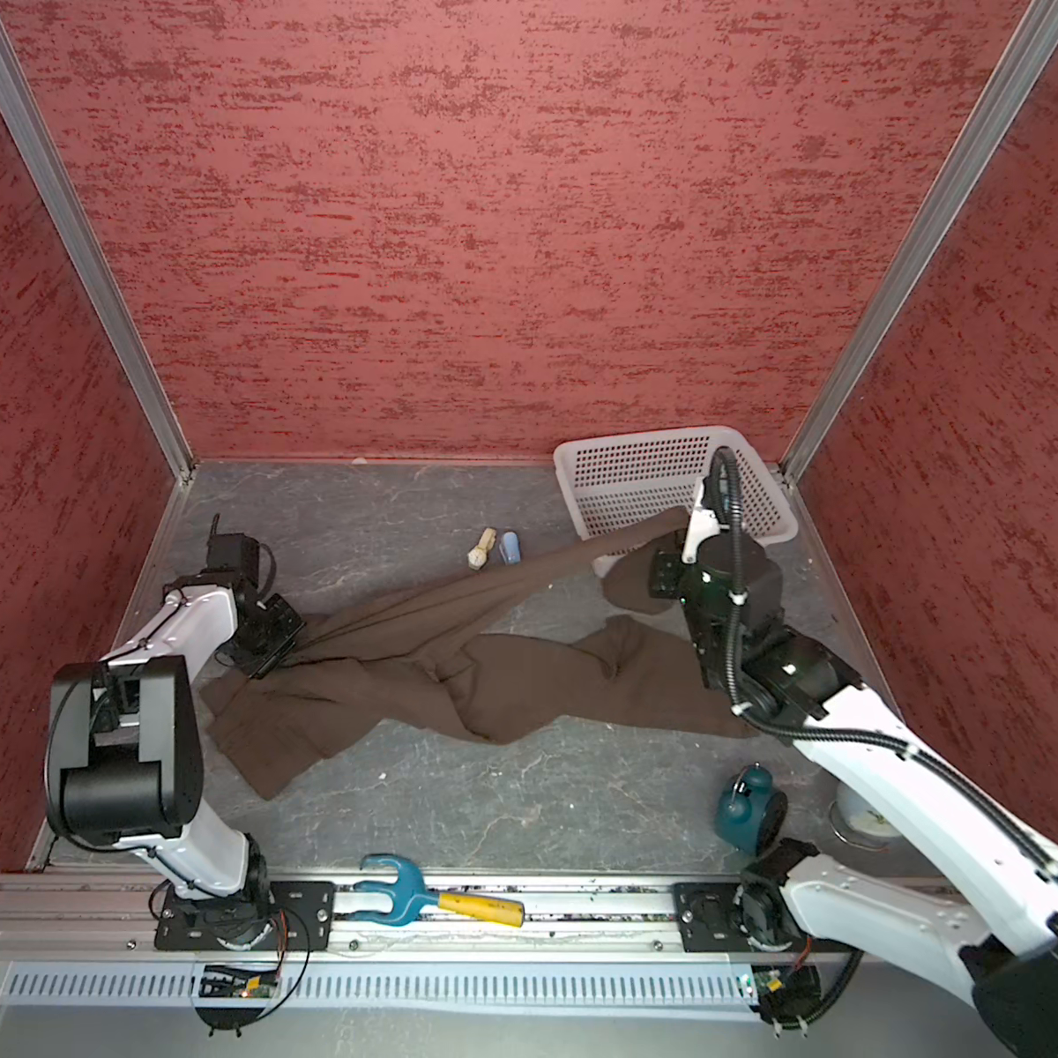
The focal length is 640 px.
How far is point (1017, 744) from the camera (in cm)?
77.2
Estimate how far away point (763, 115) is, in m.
0.80
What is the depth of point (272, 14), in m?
0.72
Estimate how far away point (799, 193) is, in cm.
87.5
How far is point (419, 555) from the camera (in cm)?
110.4
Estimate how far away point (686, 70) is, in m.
0.76
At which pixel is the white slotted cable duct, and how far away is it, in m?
(521, 987), 0.715 m
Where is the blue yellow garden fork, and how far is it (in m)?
(408, 885), 0.769 m
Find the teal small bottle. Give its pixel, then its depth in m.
(740, 813), 0.762 m
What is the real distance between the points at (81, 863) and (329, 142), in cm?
96.1
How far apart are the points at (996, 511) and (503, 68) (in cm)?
82.0
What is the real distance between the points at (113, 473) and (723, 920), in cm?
106.8
